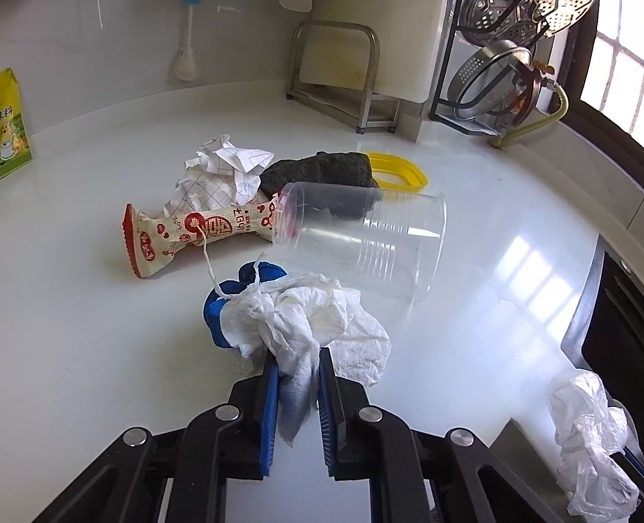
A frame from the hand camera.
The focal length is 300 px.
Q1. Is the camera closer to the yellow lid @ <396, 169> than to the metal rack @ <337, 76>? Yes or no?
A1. yes

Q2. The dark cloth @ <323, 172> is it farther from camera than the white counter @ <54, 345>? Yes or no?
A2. yes

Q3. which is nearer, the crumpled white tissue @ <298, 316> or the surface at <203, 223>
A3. the crumpled white tissue @ <298, 316>

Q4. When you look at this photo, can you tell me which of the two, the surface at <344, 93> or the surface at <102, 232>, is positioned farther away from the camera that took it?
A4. the surface at <344, 93>

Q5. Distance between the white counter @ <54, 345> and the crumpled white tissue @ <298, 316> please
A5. 15.4 cm

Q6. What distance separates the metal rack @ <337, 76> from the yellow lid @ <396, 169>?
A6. 22.1 cm

